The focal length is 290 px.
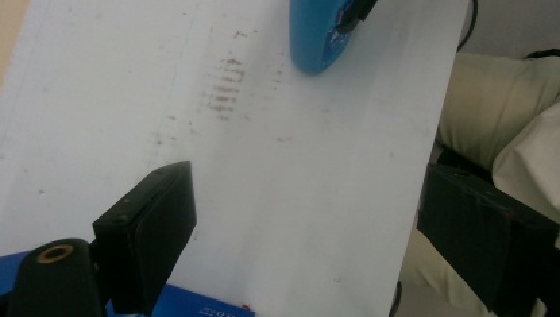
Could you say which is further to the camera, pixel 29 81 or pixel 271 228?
pixel 29 81

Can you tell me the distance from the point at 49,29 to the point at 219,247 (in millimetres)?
336

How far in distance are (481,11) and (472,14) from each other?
0.037m

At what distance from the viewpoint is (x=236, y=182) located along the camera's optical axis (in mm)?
324

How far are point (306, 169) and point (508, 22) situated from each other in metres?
1.136

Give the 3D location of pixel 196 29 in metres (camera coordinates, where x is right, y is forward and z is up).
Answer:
(-0.099, 0.343, 0.153)

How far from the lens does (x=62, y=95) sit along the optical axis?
0.345 meters

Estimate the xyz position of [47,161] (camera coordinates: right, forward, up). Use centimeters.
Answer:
(-27.2, 33.9, -0.3)

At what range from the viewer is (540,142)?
0.387 metres

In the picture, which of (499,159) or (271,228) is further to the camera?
(499,159)

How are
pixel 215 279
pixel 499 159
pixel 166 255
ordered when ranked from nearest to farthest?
pixel 166 255
pixel 215 279
pixel 499 159

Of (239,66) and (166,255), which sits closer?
(166,255)

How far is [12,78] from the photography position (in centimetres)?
35.0

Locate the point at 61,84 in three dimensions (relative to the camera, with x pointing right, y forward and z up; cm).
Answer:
(-26.2, 34.6, 8.9)

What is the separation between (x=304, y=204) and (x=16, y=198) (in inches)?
13.14

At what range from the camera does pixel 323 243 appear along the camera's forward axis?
313mm

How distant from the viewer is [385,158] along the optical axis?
0.318 metres

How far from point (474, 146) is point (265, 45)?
14.85 inches

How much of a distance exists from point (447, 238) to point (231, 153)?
0.265 m

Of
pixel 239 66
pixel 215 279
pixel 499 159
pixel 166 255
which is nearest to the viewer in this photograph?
pixel 166 255

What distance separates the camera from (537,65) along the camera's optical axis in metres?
0.436

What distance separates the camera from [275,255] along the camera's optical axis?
315mm

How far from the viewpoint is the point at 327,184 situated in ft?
1.046
